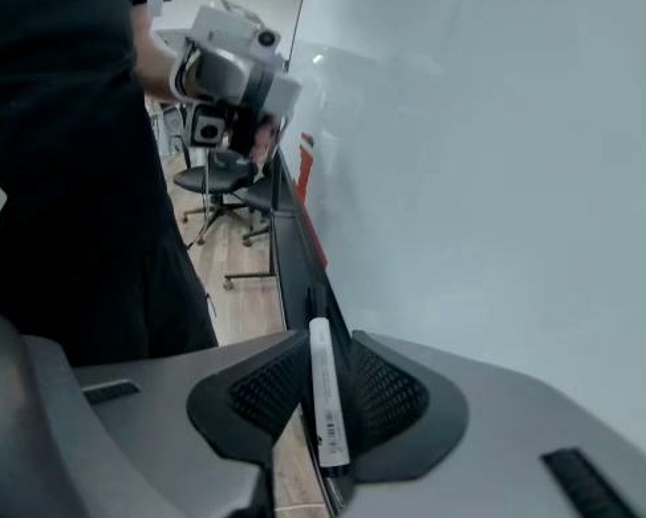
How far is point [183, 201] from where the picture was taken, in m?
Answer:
2.40 m
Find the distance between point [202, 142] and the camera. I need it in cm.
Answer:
17 cm
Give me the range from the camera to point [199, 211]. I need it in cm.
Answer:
209 cm
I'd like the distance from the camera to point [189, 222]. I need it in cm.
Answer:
213 cm
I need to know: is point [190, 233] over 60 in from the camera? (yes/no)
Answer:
yes
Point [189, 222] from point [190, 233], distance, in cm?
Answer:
21 cm
